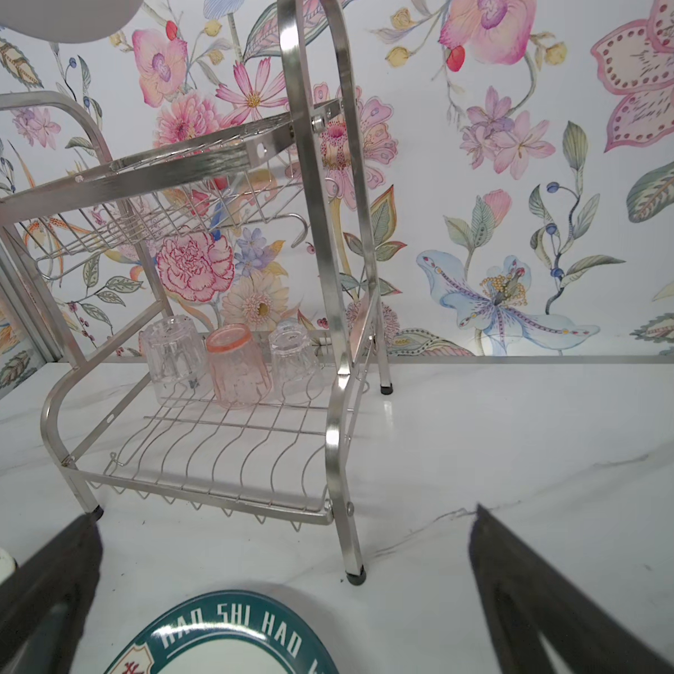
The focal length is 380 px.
### What 3D move, in the hand's own frame, puts the fingertips on the teal-lettered plate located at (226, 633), in inches? Return JSON. Use signs: + is left and down and forward.
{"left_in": 2, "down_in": 10, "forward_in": 4}

### How far does the dish rack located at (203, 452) sit to either side of the jaws, in inches? Return JSON. Use signs: + is left.
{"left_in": 4}

### how far forward must the claw go to be level with the dish rack
(in inches) Return JSON.
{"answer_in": 12}

